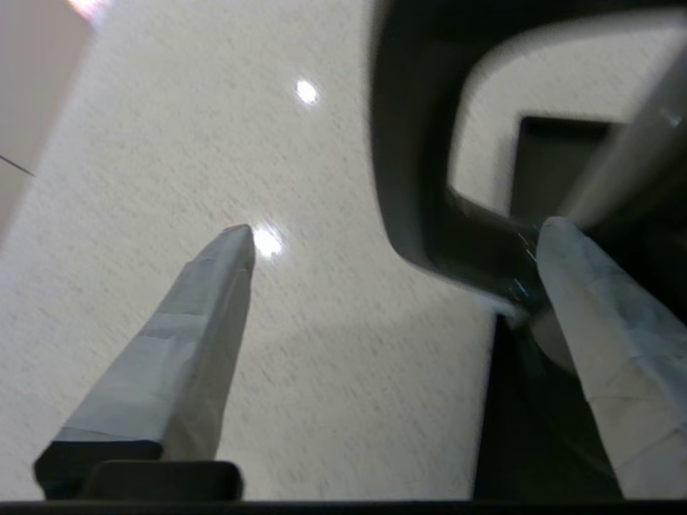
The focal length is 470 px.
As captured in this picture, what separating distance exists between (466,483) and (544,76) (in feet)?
0.88

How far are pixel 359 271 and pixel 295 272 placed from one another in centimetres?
4.3

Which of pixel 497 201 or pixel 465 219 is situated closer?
pixel 465 219

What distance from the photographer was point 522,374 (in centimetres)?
25.5

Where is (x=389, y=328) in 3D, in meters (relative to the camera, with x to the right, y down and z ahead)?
(0.028, 0.044, 0.284)

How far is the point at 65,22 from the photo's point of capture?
1.60 m

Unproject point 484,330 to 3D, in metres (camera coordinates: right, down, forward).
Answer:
(0.083, 0.044, 0.273)

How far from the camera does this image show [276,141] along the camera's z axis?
344mm

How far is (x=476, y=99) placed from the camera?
32.7 cm

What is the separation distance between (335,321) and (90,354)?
0.564 feet

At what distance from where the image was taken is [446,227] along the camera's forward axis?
0.14 meters

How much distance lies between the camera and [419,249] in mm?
148

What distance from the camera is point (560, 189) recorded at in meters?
0.29

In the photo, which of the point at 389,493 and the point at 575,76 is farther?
the point at 575,76

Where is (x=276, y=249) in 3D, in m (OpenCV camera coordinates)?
(-0.045, -0.004, 0.317)

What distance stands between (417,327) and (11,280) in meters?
0.30

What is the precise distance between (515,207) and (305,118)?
0.16 meters

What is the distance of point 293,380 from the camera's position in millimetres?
286

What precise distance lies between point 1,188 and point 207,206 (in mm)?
1477

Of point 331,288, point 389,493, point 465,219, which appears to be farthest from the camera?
point 331,288

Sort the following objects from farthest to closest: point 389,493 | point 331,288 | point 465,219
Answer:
1. point 331,288
2. point 389,493
3. point 465,219

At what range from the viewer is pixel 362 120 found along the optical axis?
0.34 meters

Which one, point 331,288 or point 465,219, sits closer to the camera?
point 465,219
